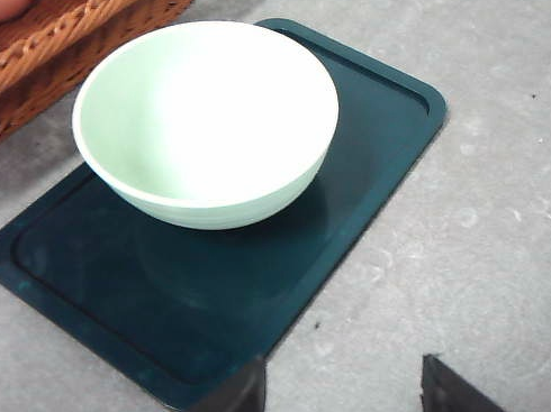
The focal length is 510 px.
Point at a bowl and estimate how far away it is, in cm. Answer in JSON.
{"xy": [205, 120], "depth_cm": 31.3}
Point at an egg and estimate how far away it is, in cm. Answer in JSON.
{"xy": [0, 2], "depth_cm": 34.6}
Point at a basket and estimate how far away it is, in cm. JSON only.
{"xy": [47, 49], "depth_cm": 28.0}
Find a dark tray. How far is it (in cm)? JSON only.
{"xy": [174, 303], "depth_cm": 26.9}
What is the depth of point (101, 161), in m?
0.252
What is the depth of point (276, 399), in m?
0.252
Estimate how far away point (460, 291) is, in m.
0.289
